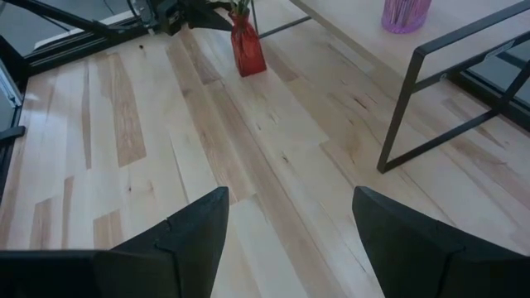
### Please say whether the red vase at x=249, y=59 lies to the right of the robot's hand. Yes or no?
no

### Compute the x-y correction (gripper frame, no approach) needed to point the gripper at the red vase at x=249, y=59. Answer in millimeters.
41 millimeters to the left, then 40 millimeters up

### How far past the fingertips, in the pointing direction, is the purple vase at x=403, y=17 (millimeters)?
208 millimeters

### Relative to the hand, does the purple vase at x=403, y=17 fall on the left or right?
right

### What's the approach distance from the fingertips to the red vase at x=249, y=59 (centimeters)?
41.7 centimeters

